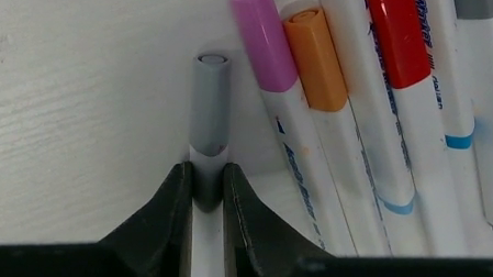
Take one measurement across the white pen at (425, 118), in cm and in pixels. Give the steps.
True size ~ 1.3 cm
Opposite edges: (401, 124), (439, 115)
Size in the image = sqrt((439 - 401)**2 + (124 - 115)**2) = 39 px
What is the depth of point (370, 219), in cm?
15.5
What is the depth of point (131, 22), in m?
0.129
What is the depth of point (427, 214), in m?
0.156
